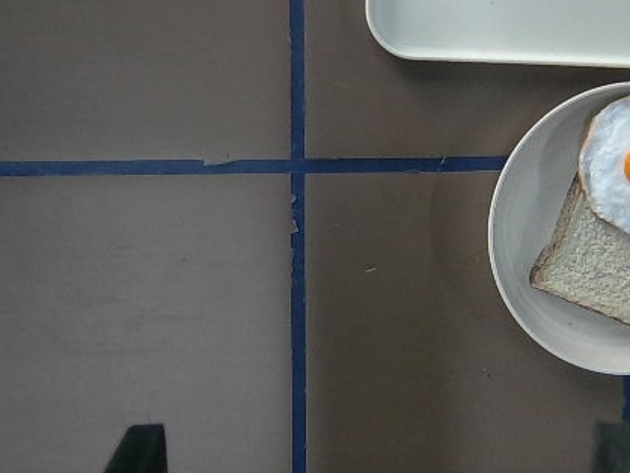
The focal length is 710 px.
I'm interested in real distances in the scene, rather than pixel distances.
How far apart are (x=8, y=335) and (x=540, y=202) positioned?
388mm

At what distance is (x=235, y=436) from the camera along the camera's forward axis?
53.3cm

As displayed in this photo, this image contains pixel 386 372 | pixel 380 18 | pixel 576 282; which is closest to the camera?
pixel 380 18

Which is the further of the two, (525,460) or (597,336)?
(525,460)

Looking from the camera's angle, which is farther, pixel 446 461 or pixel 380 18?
pixel 446 461

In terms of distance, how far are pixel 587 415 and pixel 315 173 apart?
278 mm

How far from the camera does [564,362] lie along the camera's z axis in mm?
529

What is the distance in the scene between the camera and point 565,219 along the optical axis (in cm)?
48.5

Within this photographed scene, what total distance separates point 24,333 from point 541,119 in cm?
38.5

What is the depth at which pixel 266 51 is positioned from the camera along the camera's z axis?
0.465 meters

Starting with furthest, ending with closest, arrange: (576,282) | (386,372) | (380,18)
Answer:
(386,372), (576,282), (380,18)

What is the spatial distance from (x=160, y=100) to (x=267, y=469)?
28.3 cm

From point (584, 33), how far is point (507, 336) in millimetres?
222

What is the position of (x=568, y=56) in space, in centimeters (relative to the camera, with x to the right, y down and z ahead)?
(17.2, -12.2, 46.6)

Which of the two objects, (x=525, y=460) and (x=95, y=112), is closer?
(x=95, y=112)

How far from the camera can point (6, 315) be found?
0.505 m

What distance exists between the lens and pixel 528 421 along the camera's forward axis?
539 millimetres

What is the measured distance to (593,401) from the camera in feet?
1.762

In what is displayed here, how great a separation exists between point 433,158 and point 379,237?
6.7cm

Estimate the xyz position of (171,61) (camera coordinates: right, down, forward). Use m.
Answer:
(-0.096, -0.117, 0.465)

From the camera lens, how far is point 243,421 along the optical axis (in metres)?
0.530

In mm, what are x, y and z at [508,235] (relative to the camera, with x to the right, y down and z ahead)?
(133, -1, 483)

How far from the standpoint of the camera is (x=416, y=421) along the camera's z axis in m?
0.535
